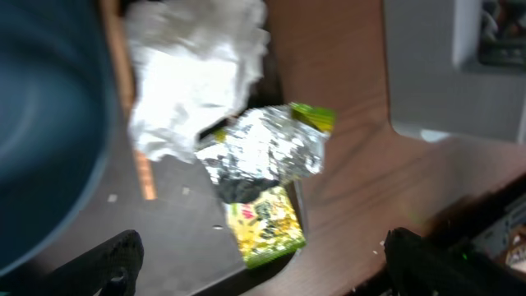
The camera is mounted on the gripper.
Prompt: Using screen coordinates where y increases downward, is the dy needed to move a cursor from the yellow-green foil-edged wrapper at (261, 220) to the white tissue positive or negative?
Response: negative

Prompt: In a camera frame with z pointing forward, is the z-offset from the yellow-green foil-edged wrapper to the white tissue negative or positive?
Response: negative

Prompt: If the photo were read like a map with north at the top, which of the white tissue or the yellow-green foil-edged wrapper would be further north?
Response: the white tissue

